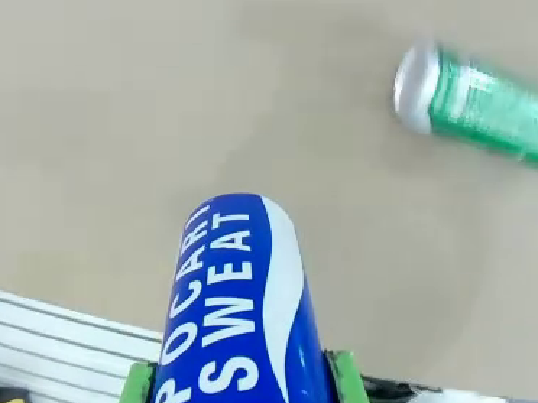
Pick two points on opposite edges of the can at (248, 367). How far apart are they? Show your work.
Real size ≈ 4.8 cm
Opposite edges: (158, 367), (327, 367)
Size in pixels = 327 - 158 = 169 px
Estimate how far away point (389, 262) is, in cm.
37.2
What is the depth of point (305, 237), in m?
0.362
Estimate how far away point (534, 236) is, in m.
0.370
